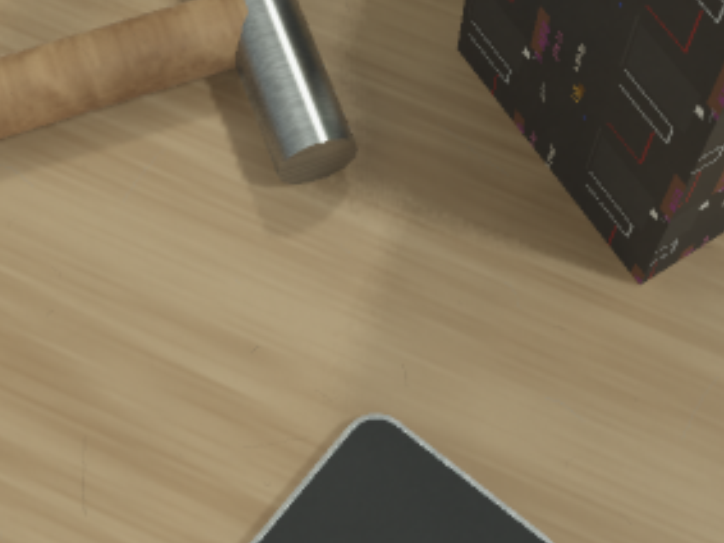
(1) From this vantage point, how far off is the hammer located at [1, 98]?
Solution: Around 51.6 centimeters.
(2) In three-dimensional space, how far apart are the spot at [47, 55] and the hammer located at [1, 98]?
Solution: Around 2.0 centimeters.
(3) How far back from the lens is the spot at [459, 29]?
Solution: Around 55.7 centimeters.
(4) What's the camera depth reading for the spot at [62, 265]?
Solution: Around 52.1 centimeters.
(5) What's the camera depth reading for the spot at [47, 55]?
Solution: Around 52.1 centimeters.
(6) How far off is the spot at [203, 534] from whoever took this picture?
Solution: Around 49.0 centimeters.
